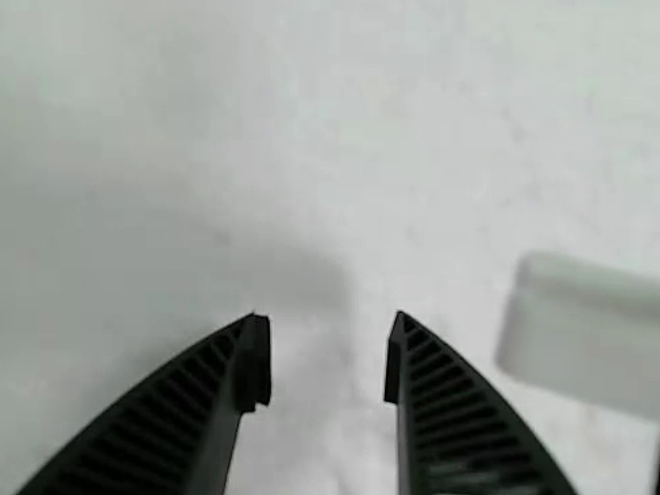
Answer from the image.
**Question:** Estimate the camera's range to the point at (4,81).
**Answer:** I'd say 0.138 m.

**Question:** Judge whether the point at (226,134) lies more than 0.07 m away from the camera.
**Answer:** Yes.

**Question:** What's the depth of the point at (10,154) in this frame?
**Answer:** 0.141 m or so.

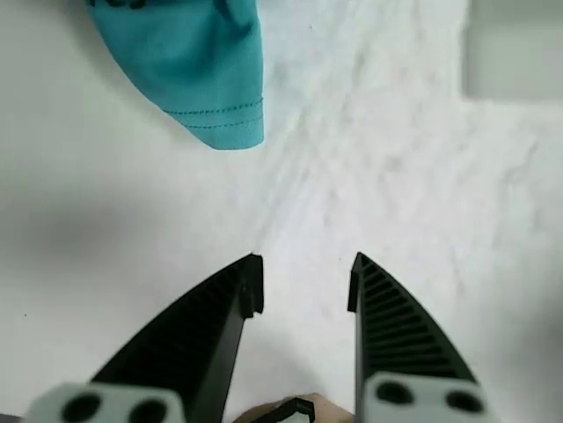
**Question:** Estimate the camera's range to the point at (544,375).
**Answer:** I'd say 0.261 m.

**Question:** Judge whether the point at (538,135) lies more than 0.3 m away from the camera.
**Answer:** No.

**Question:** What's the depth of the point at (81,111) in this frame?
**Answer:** 0.190 m or so.

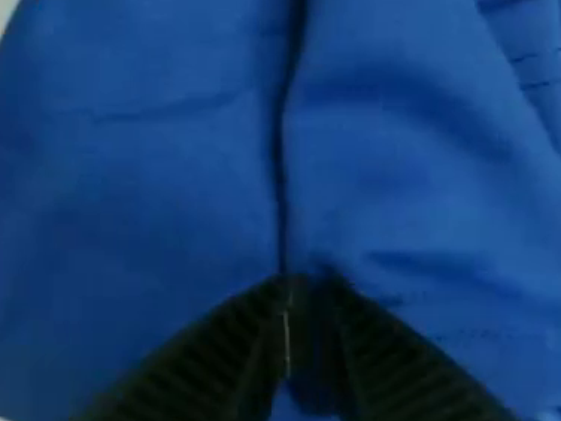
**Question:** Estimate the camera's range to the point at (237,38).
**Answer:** I'd say 0.150 m.

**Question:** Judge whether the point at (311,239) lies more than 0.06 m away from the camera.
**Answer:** Yes.

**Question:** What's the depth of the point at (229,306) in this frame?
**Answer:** 0.125 m or so.

